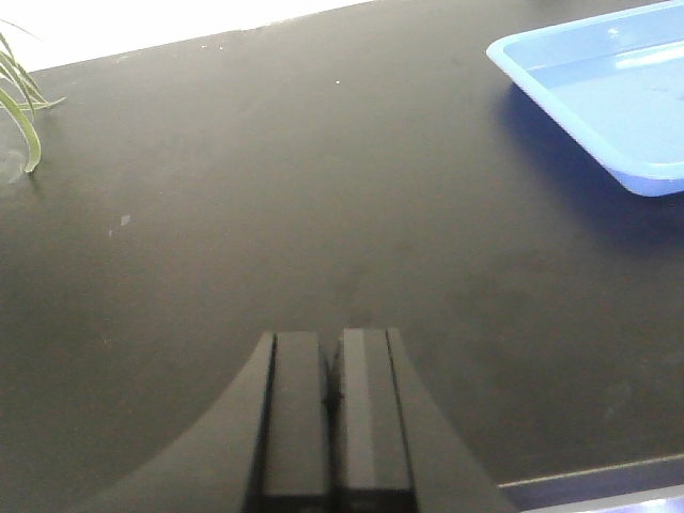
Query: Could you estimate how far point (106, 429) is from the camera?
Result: 0.263 m
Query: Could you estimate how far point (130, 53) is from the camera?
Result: 0.761 m
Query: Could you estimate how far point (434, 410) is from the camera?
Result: 0.086 m
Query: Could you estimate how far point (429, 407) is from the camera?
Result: 0.086 m
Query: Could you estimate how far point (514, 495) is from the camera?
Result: 0.209 m
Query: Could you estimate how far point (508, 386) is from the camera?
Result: 0.241 m
